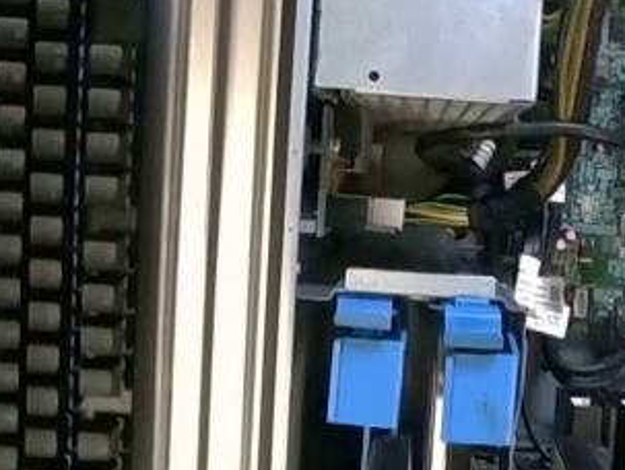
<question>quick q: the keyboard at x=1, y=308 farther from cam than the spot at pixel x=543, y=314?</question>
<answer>yes</answer>
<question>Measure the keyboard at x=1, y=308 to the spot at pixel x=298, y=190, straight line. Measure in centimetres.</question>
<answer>about 21.8 centimetres</answer>
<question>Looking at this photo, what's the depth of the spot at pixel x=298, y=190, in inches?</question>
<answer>about 8.9 inches</answer>
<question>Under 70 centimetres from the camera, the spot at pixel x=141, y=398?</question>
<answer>yes</answer>
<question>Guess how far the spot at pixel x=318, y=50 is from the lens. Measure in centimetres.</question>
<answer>about 22.8 centimetres</answer>
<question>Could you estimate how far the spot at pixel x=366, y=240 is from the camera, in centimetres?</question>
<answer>about 28.9 centimetres</answer>
